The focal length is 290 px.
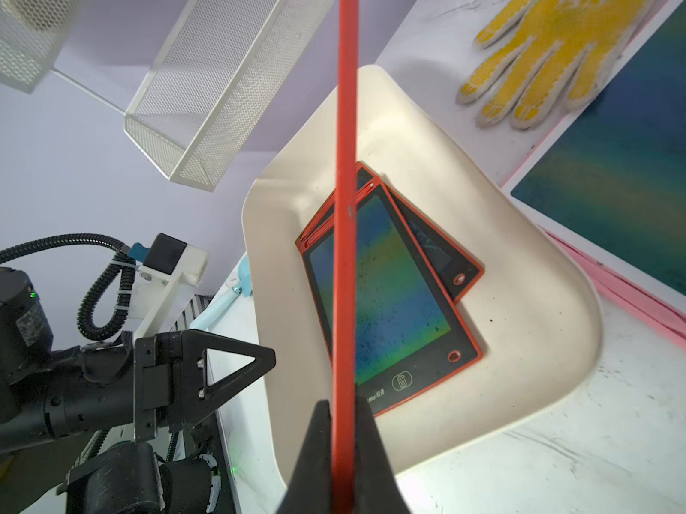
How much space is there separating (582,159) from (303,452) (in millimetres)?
289

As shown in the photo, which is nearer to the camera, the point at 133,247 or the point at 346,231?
the point at 346,231

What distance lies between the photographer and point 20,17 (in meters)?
0.211

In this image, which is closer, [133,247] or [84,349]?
[84,349]

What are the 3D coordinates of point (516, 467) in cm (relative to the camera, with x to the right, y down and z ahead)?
(12.2, 13.8, 20.8)

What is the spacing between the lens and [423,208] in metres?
0.311

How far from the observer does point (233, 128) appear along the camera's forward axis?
31.8 cm

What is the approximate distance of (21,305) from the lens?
6.92 inches

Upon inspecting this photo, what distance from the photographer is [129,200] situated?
1.396ft

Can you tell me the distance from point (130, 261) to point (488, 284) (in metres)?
0.311

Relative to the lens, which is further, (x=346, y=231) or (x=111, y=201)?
(x=111, y=201)

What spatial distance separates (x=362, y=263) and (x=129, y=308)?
224 mm

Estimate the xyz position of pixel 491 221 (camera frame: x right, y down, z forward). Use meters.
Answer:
(0.134, -0.030, 0.263)

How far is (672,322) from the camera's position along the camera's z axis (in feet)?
0.602

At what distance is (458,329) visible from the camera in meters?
0.248

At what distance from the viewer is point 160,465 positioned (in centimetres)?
33.9

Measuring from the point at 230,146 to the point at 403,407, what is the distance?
1.043ft

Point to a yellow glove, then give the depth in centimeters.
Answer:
[542,58], 28.0 centimeters
